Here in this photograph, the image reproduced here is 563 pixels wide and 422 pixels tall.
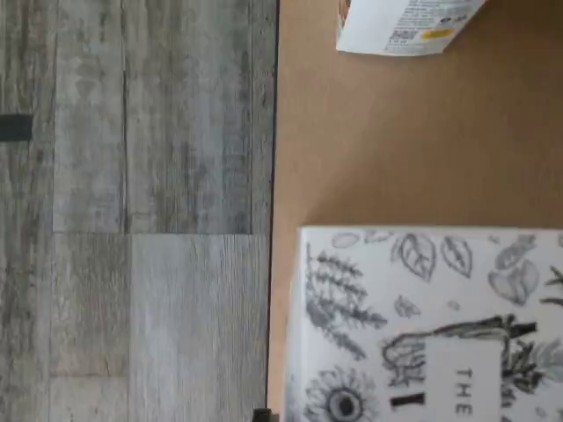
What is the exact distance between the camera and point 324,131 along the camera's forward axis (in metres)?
0.29

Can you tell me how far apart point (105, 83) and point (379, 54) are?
0.19 metres

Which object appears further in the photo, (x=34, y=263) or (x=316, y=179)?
(x=34, y=263)

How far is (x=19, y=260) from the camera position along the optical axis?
36.4 cm

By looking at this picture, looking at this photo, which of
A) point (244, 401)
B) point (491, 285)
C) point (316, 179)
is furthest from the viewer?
point (244, 401)

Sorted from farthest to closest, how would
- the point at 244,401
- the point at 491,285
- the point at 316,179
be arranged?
the point at 244,401 → the point at 316,179 → the point at 491,285

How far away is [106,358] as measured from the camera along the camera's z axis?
362mm

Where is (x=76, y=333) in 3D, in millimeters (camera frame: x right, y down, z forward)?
(-144, 77, 362)

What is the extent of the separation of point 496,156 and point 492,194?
0.02 meters

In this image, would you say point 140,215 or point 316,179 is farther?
point 140,215

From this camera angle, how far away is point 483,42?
0.29 m

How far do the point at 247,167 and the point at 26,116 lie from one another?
15.5 cm

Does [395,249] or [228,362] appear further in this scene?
[228,362]

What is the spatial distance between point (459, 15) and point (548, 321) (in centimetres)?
17.4

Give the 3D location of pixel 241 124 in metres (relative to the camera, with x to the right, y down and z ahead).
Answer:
(-0.033, -0.067, 0.367)

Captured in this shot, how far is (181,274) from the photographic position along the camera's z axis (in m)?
0.36

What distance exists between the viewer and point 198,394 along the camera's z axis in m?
0.36

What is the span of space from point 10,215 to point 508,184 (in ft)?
1.04

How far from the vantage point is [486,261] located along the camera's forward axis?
105 mm

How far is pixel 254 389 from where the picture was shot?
362mm

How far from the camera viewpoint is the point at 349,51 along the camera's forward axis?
28.9 centimetres

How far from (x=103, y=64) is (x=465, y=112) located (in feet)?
0.79

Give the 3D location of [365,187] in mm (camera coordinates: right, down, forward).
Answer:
(42, -18, 291)
